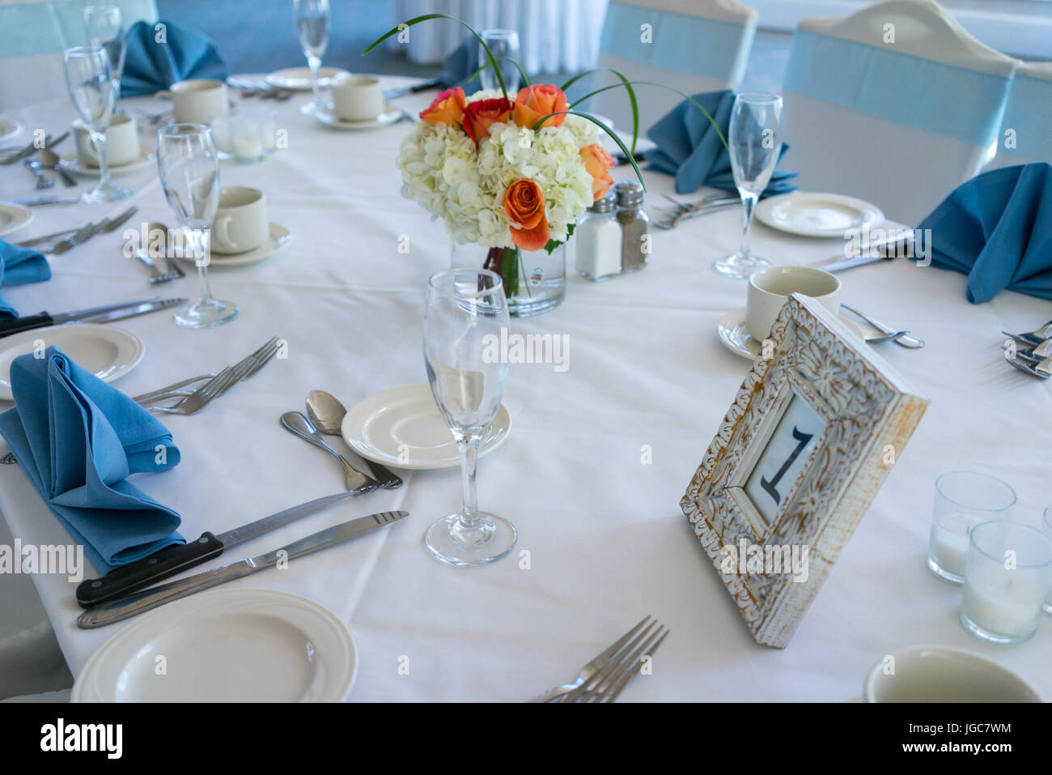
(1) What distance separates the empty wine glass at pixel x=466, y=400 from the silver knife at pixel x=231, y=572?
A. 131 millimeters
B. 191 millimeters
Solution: B.
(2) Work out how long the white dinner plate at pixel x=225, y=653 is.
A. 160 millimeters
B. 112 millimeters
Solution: A.
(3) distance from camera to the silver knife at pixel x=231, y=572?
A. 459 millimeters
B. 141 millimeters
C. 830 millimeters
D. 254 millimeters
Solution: C.
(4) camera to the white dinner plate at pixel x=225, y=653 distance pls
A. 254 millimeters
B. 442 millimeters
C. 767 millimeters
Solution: C.
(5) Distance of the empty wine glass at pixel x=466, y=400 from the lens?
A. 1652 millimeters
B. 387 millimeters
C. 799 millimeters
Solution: C.
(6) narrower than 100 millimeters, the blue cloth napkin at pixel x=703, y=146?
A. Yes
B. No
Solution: B.
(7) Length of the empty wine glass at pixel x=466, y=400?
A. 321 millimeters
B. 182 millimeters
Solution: B.
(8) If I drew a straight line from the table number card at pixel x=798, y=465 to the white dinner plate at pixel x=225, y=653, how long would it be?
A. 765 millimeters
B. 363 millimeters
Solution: B.
